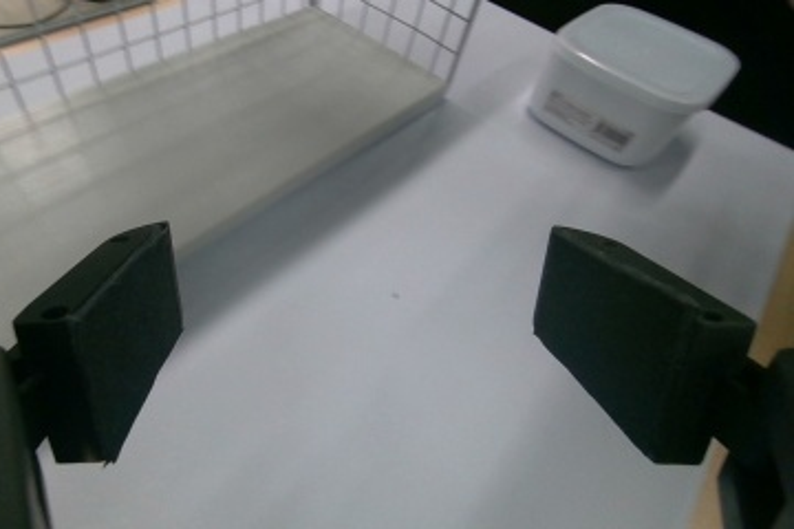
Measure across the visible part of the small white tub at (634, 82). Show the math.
Physical span ≈ 10.3 cm
Edges: (551, 47), (689, 116)
Span in pixels = √((689 − 551)² + (116 − 47)²) = 154 px
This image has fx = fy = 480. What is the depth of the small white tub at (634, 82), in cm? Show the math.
Distance = focal length × physical span / span in pixels = 480 × 10.3 / 154 = 32.1 cm
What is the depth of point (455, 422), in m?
0.23
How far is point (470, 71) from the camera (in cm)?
42.7
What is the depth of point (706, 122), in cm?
42.7
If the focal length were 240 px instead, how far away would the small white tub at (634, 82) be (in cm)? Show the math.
Distance = focal length × physical span / span in pixels = 240 × 10.3 / 154 = 16.1 cm
